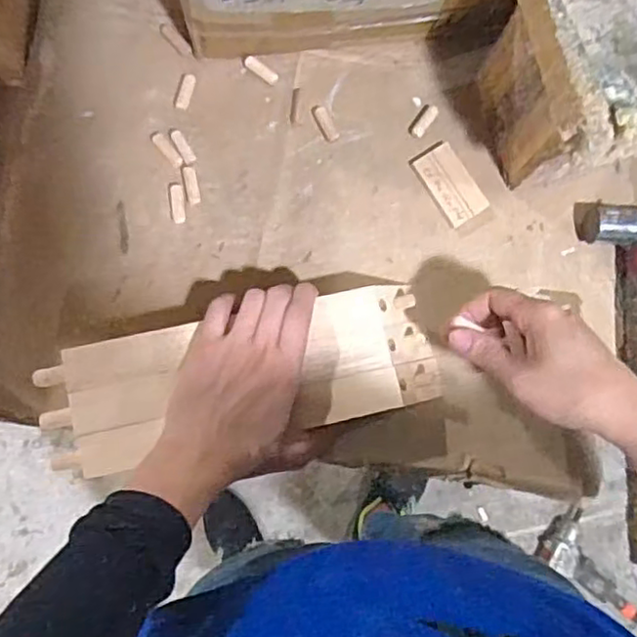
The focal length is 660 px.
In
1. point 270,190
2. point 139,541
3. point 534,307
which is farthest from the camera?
point 270,190

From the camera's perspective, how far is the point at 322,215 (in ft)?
1.768

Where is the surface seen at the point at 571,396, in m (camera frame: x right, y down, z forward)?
(0.147, 0.045, 0.386)

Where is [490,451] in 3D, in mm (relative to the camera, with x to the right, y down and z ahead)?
(138, 107, 529)

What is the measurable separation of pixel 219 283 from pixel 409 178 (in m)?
0.179

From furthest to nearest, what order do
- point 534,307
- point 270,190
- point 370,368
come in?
point 270,190 → point 370,368 → point 534,307

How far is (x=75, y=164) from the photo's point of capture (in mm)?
524

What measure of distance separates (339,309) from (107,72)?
0.273 m

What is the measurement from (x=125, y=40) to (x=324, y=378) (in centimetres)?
32.5

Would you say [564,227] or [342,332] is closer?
[342,332]

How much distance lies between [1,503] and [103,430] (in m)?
0.999

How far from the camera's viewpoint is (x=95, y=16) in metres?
0.545

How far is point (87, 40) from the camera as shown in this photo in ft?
1.775

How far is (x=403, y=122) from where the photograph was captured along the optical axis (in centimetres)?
55.4

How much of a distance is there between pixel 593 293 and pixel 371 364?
0.213m

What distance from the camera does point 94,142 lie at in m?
0.529

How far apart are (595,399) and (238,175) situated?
1.050 feet

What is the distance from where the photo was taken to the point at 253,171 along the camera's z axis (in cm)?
54.1

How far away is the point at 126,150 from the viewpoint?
20.93 inches

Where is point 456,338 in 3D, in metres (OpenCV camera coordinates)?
(0.095, 0.014, 0.455)

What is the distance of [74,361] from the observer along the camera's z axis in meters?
0.465

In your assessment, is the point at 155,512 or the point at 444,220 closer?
the point at 155,512

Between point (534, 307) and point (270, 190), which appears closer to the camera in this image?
point (534, 307)
